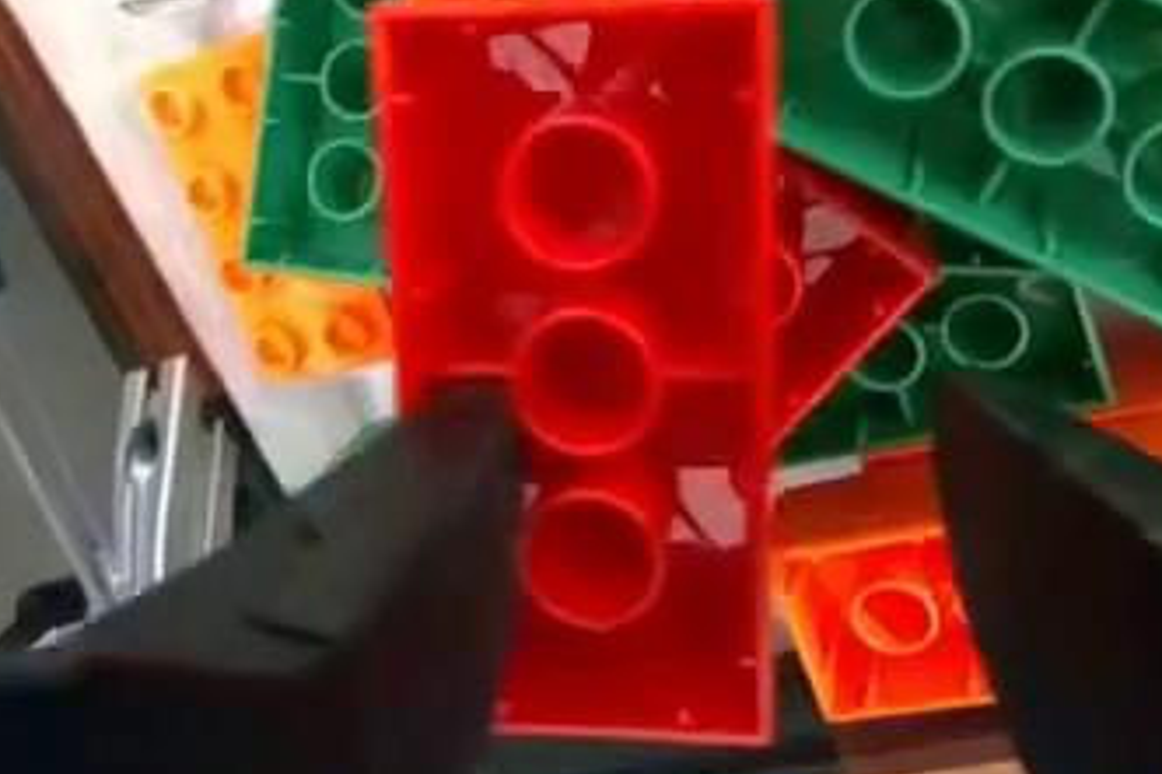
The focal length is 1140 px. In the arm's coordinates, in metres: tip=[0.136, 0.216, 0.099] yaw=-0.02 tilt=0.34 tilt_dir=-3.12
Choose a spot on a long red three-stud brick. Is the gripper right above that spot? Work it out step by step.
Long red three-stud brick: pixel (586, 344)
Where the gripper would land: (754, 415)
Offset right in the picture ≈ -0.011 m
Offset up in the picture ≈ 0.013 m
Picture right, in the arm's axes = (cos(yaw), sin(yaw)) = (cos(-0.02), sin(-0.02)) = (1.000, -0.020)
Picture up, in the arm's axes = (-sin(yaw), cos(yaw)) = (0.020, 1.000)
Move = offset right * picture right + offset up * picture up = -0.011 * (1.000, -0.020) + 0.013 * (0.020, 1.000) = (-0.011, 0.013) m
Target = tip + move = (0.136, 0.216) + (-0.011, 0.013) = (0.125, 0.229) m
Length of the move = sqrt((-0.011)^2 + 0.013^2) = 0.017 m
Lined up (within 0.02 m)? 0.017 < 0.02, so yes
